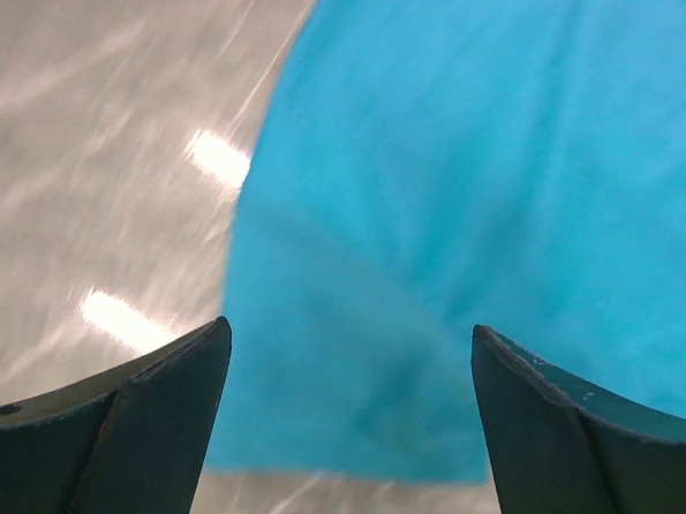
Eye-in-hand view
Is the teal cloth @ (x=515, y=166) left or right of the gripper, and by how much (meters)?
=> right 0.087 meters
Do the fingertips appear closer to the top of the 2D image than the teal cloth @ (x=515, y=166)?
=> no
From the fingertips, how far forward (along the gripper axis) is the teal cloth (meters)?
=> 0.127 meters
